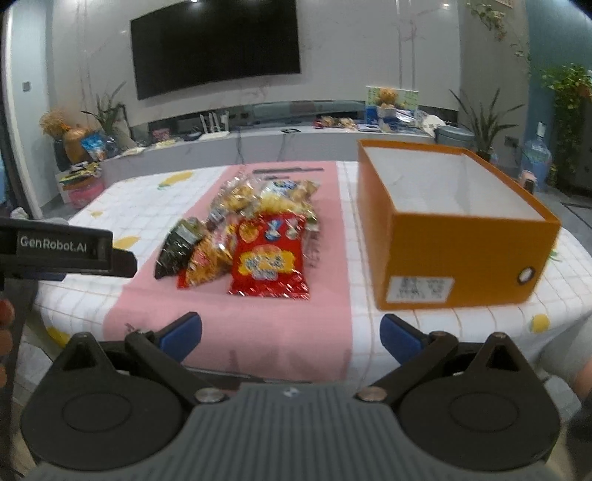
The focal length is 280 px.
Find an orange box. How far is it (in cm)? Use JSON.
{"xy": [455, 234], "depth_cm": 22.0}
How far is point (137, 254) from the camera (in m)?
0.404
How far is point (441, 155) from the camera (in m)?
0.423
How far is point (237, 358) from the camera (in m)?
0.271
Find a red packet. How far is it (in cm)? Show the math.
Pixel: (268, 254)
Endpoints: (235, 252), (302, 256)
Span in the image = sqrt((302 - 235)^2 + (256 - 252)^2) = 67 px
True span ≈ 8.1 cm
Distance = focal length * true span / span in the image = 280 * 8.1 / 67 = 33.9 cm
